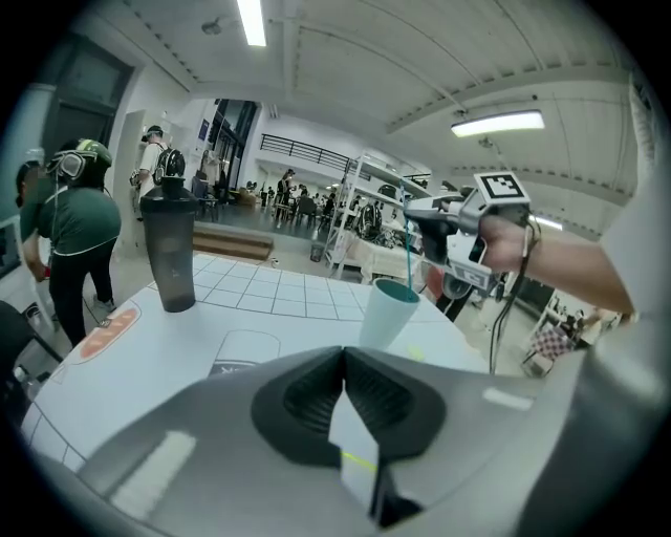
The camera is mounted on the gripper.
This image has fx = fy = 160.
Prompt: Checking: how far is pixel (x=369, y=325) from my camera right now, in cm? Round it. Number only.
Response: 24

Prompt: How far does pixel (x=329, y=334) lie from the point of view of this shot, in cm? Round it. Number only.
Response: 28

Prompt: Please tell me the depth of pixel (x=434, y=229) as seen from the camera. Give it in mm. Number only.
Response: 235

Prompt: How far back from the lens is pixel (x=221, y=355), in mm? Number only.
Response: 173

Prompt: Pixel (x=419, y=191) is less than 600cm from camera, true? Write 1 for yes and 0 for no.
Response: 1

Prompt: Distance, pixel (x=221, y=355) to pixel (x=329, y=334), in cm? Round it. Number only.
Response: 18

